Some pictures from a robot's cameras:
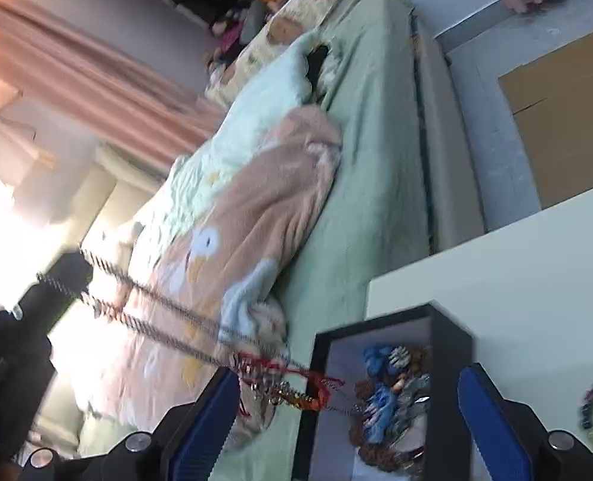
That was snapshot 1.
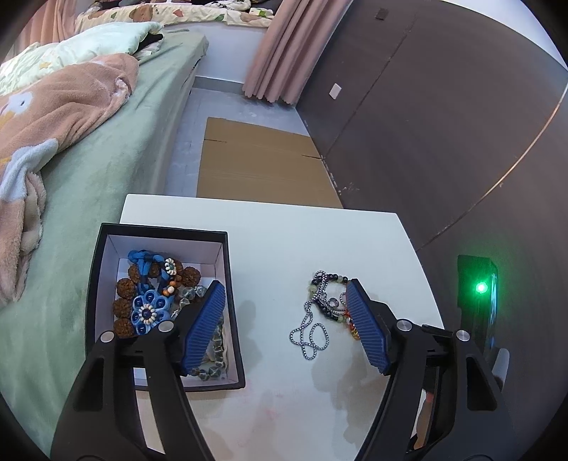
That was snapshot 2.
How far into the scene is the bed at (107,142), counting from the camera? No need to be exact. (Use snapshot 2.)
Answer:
9 inches.
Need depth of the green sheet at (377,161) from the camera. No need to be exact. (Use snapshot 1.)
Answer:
20 inches.
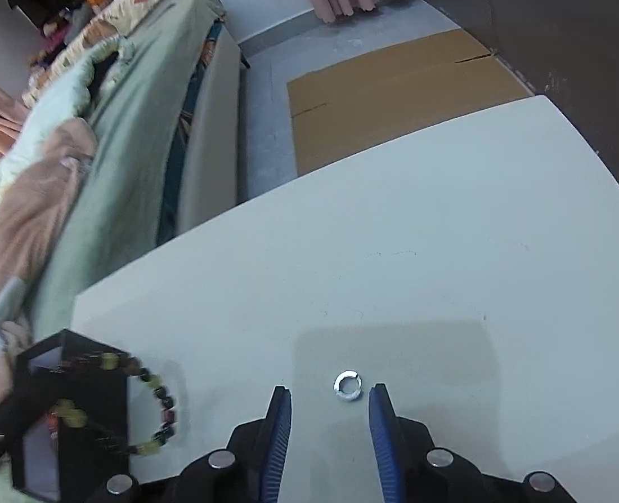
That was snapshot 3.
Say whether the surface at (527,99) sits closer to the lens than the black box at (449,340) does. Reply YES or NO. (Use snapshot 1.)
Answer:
NO.
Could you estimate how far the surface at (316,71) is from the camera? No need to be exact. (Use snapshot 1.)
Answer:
34 inches.
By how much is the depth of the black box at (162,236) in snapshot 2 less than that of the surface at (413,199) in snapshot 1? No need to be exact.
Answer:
14 inches.
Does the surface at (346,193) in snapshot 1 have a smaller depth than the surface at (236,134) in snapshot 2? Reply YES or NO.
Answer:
YES.
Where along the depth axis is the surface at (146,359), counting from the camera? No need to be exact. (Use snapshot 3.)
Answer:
9 inches.
